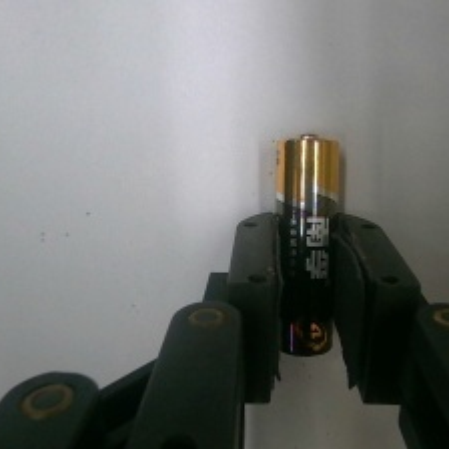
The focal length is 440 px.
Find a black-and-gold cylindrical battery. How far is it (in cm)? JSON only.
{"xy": [307, 155], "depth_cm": 8.4}
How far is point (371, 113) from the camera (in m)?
0.105
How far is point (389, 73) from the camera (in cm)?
10.4
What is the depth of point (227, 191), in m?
0.108
